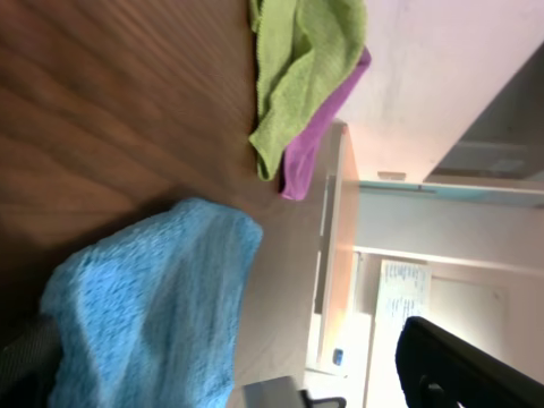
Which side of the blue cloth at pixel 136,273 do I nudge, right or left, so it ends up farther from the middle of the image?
right
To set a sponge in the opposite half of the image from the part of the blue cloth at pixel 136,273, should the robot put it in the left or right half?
right
